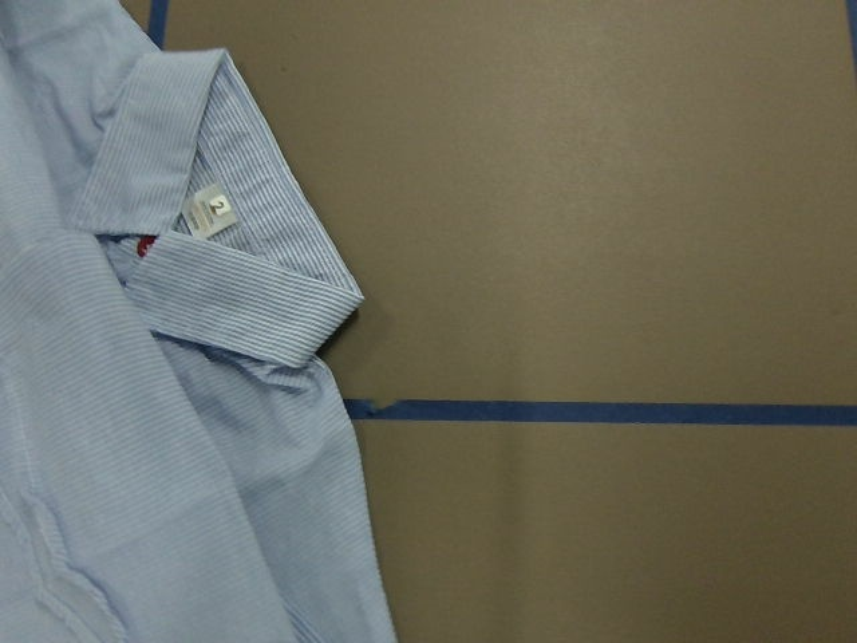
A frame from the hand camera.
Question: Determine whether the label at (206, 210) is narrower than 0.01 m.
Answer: no

